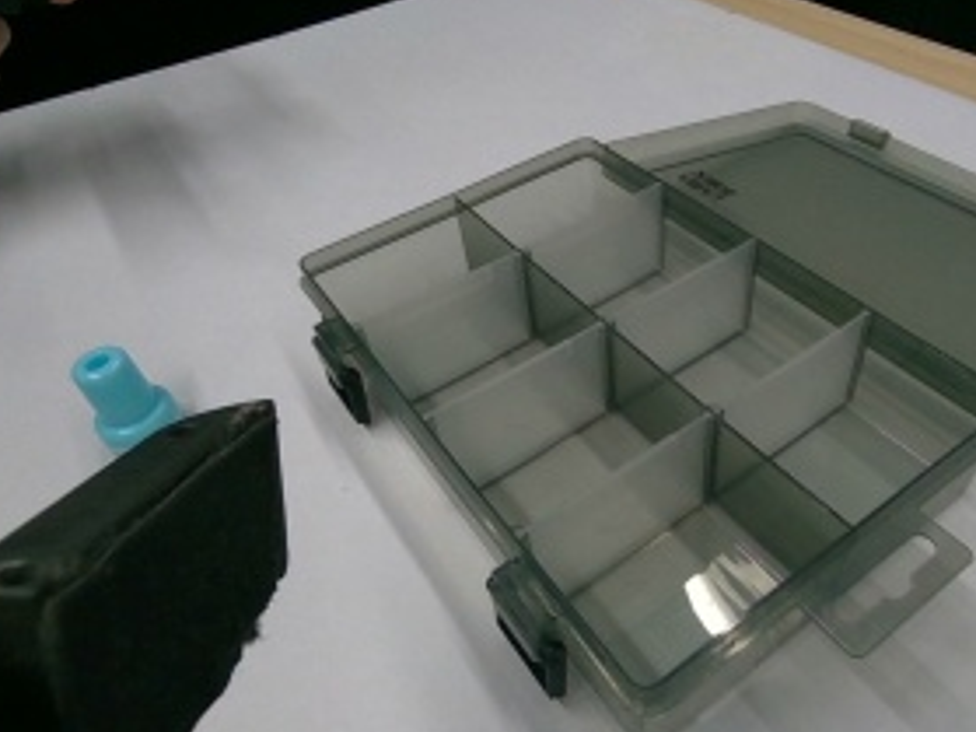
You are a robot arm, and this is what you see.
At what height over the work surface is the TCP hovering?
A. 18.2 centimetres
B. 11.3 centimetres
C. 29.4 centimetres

B

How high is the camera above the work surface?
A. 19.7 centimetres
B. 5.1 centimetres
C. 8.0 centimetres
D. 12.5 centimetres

A

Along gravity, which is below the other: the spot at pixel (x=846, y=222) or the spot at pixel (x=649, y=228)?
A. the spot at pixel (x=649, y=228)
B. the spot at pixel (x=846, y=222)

B

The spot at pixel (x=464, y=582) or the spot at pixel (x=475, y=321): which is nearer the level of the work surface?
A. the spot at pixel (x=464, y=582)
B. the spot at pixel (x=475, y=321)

A

